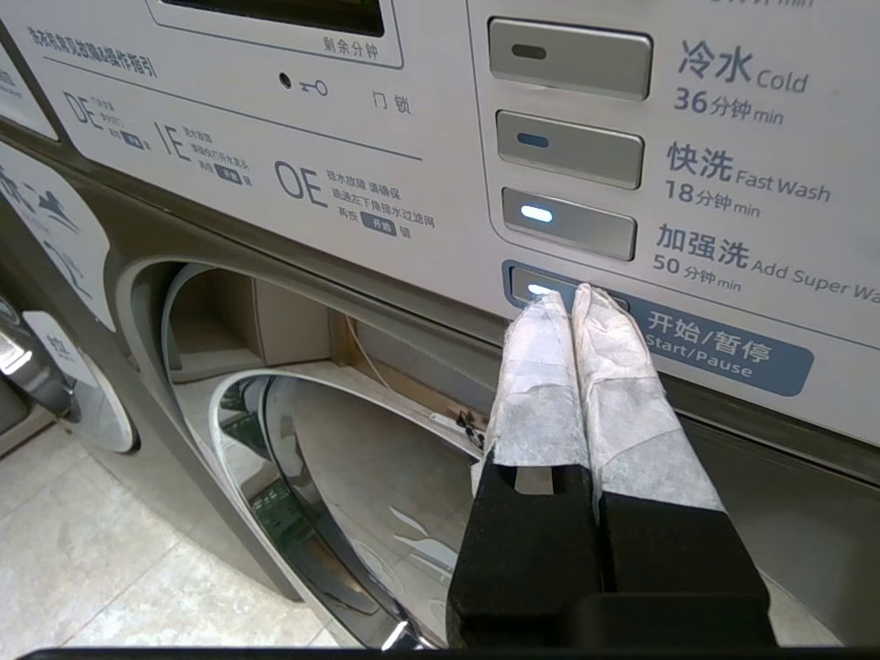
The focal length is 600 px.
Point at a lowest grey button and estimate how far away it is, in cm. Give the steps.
Pixel: (569, 223)
Edge pixels: (504, 207), (633, 240)
Size in pixels = sqrt((633 - 504)^2 + (240 - 207)^2) = 133 px
Actual size ≈ 2.8 cm
Distance from the camera = focal length * actual size / size in pixels = 600 * 2.8 / 133 = 12.6 cm
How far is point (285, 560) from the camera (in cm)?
53.4
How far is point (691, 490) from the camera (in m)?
0.08
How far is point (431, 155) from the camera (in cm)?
12.5
